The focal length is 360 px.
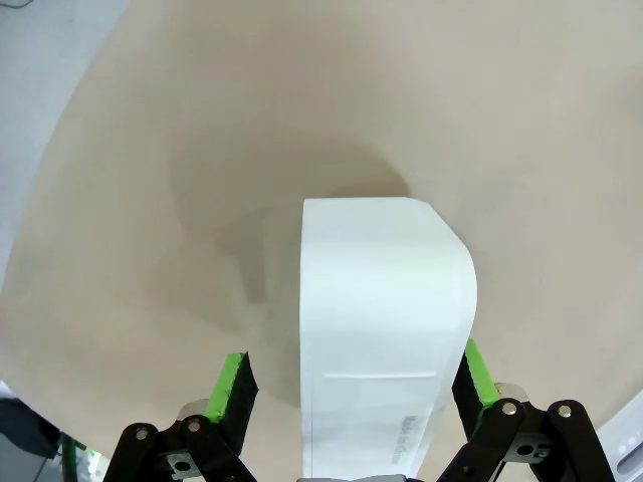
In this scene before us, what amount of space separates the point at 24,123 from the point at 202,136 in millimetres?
98

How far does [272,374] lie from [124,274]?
94mm

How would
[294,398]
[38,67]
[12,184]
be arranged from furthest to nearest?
[294,398] → [12,184] → [38,67]

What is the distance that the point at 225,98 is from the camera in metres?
0.131

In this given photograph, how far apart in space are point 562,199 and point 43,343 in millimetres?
312

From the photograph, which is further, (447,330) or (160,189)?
(160,189)

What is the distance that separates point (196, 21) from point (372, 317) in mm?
124

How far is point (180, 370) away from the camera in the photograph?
0.188 m

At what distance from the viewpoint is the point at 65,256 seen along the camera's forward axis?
0.156 metres

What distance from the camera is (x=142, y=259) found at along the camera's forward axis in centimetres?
15.8

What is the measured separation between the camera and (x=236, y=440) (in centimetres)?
10.7

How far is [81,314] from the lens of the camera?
17.1cm

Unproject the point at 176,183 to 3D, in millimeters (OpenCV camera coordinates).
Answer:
(-61, -27, 144)

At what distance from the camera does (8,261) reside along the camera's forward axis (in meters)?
0.156

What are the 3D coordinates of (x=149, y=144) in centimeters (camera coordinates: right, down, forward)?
(-7.2, -4.3, 13.6)

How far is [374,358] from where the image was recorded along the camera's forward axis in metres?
0.094

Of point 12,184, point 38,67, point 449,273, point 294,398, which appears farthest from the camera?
point 294,398

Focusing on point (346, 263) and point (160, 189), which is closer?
point (346, 263)

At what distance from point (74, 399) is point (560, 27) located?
0.361m

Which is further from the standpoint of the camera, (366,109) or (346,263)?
(366,109)

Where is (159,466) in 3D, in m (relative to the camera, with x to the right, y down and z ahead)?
(-0.047, 0.064, 0.085)

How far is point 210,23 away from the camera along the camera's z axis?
11.7 centimetres

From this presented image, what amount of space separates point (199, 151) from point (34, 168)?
9.1 cm
